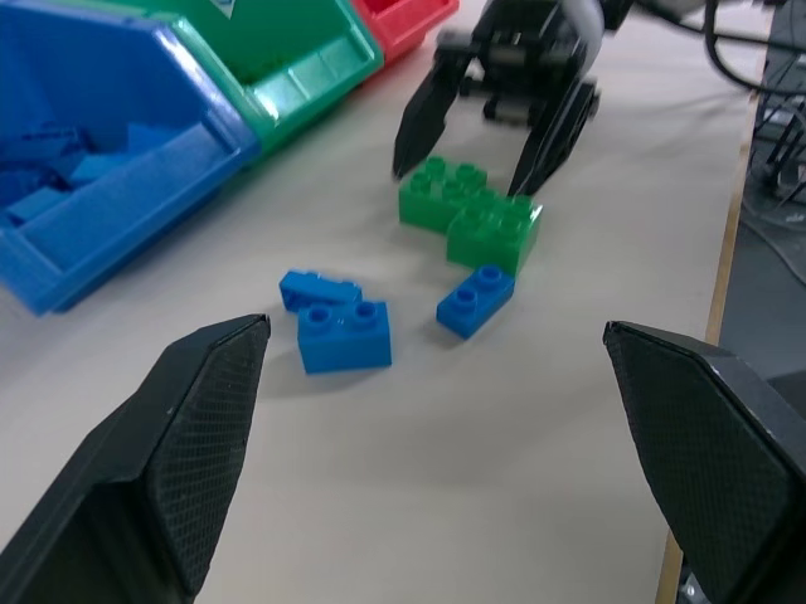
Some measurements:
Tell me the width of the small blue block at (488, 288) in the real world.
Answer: 1.6cm
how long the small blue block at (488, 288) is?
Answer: 3.1cm
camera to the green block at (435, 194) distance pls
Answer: 22.7cm
